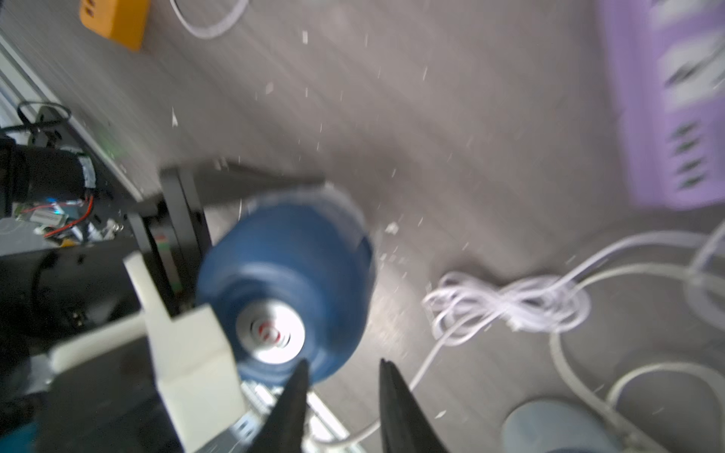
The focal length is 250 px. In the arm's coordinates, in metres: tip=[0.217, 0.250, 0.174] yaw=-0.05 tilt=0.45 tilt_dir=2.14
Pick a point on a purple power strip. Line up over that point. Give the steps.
Purple power strip: at (645, 38)
Where the gripper would land: (363, 343)
Error right in the picture ≈ 0.156 m
Error up in the picture ≈ 0.156 m
Picture right, in the arm's axes = (cos(yaw), sin(yaw)) = (cos(-0.05), sin(-0.05)) = (0.999, -0.050)
Picture up, in the arm's axes = (-sin(yaw), cos(yaw)) = (0.050, 0.999)
Move = error right × picture right + error up × picture up = 0.156 × (0.999, -0.050) + 0.156 × (0.050, 0.999) = (0.164, 0.148) m
New position = tip + move = (0.217, 0.250) + (0.164, 0.148) = (0.381, 0.398) m
Length of the move = √(0.164² + 0.148²) = 0.221 m
Lined up before the move (within 0.02 m)? 0.221 ≥ 0.02, so no
